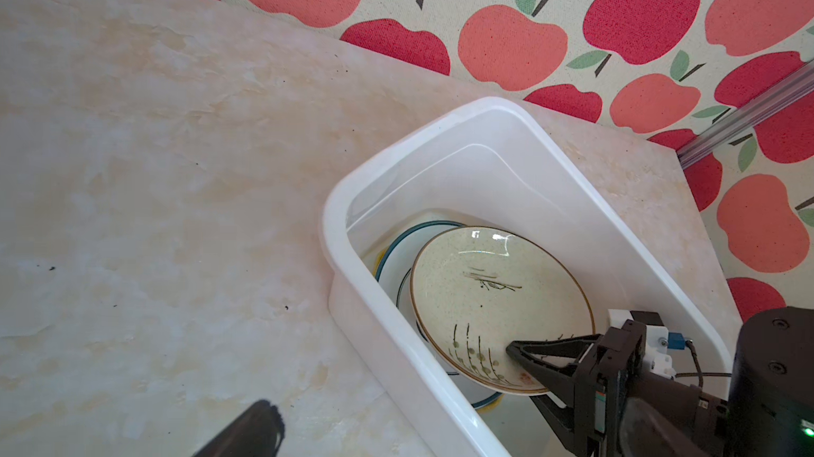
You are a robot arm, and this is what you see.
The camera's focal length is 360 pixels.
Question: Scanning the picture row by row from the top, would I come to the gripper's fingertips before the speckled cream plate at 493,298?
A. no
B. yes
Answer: A

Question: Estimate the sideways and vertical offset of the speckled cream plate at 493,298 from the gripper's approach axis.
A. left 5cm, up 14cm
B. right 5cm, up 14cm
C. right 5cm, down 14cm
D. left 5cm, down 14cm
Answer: C

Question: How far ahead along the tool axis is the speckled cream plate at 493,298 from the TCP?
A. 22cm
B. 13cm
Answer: A

